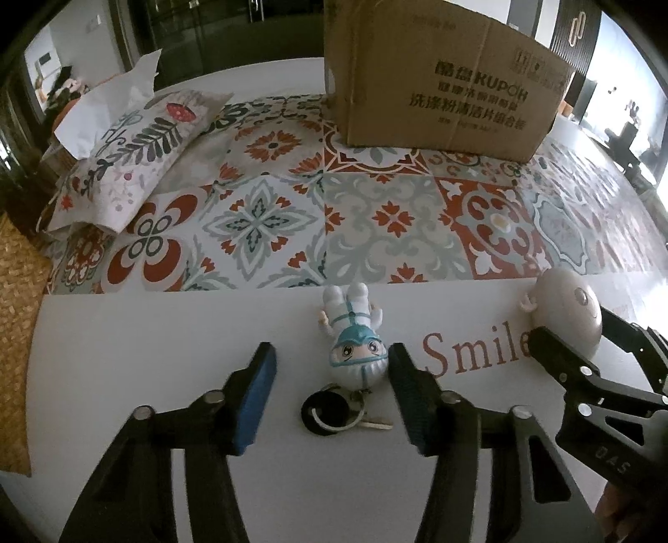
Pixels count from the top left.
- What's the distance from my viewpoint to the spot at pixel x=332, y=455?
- 10.0 cm
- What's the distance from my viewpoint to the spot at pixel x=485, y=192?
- 18.4 cm
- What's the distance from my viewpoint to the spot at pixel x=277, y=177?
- 18.5 cm
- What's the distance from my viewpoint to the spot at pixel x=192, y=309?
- 13.4 cm
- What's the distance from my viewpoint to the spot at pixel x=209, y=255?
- 15.1 cm
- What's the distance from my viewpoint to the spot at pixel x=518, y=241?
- 15.9 cm
